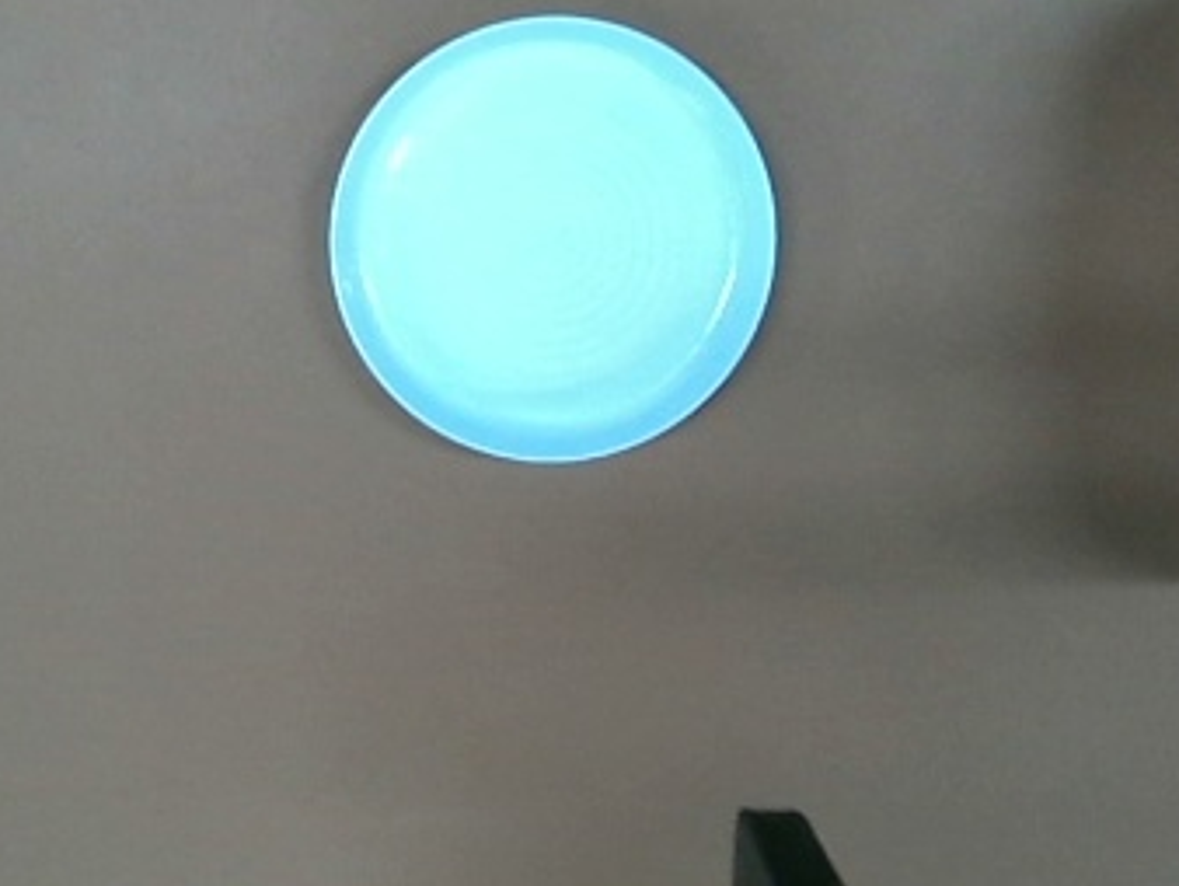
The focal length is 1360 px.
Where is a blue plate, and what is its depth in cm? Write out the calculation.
Location: (552, 211)
Endpoints: (333, 238), (776, 238)
Size in the image = 776 − 333 = 443 px
Real size ≈ 18.6 cm
Depth = focal length × real size ÷ size in the image = 1360 × 18.6 ÷ 443 = 57.1 cm
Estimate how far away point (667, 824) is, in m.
0.617
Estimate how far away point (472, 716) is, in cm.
61.4
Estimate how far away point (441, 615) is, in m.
0.608
